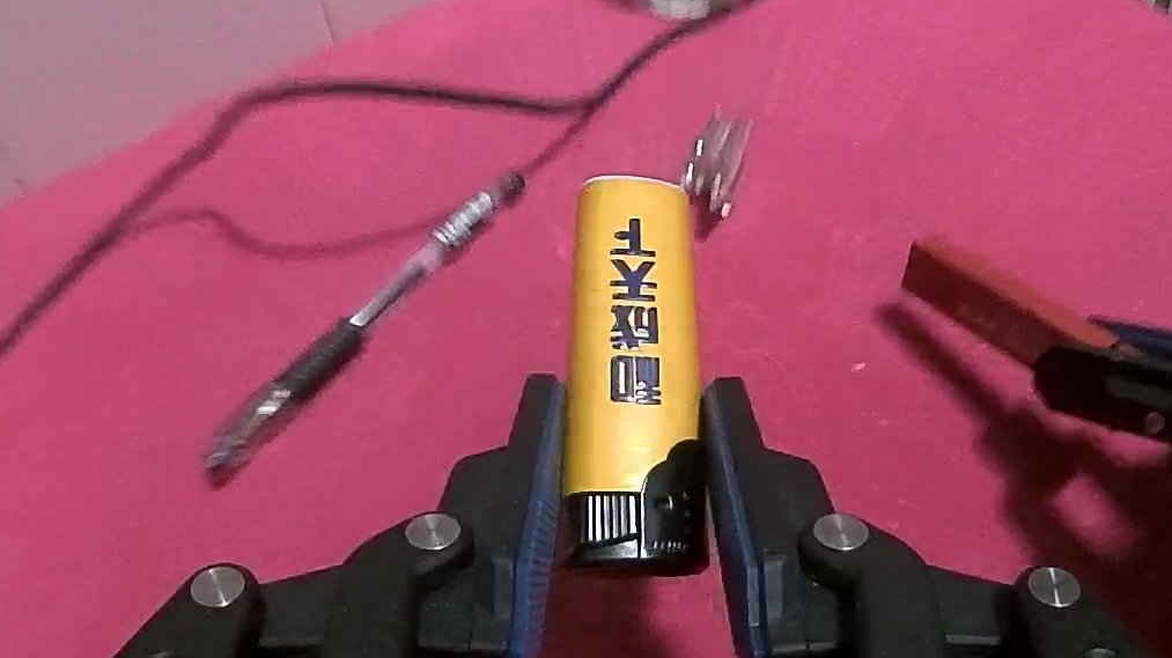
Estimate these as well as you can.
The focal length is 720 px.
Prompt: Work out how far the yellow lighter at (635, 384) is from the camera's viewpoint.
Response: About 4.6 inches.

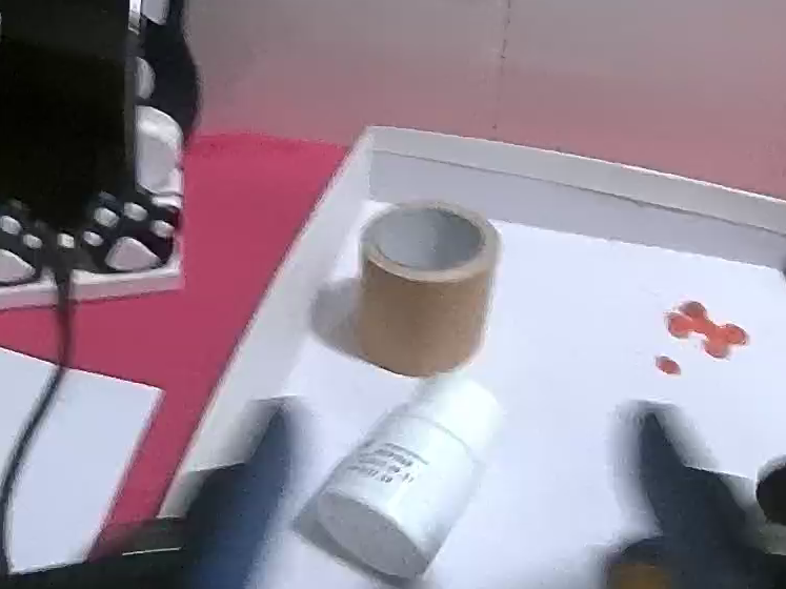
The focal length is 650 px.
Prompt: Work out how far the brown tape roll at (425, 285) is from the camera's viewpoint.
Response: About 8.7 inches.

